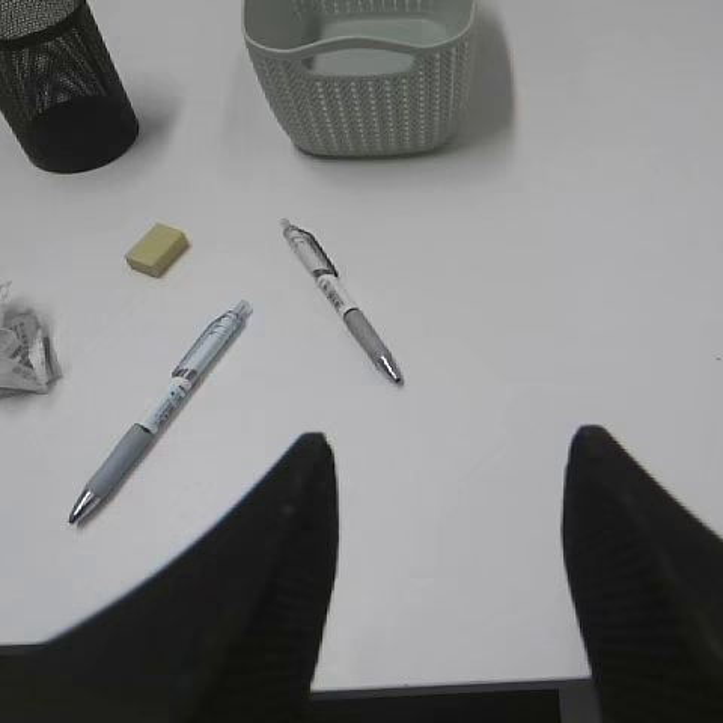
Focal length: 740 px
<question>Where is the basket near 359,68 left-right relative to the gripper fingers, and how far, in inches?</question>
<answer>left: 2.1 in</answer>
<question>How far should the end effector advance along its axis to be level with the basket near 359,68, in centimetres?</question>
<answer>about 40.2 cm</answer>
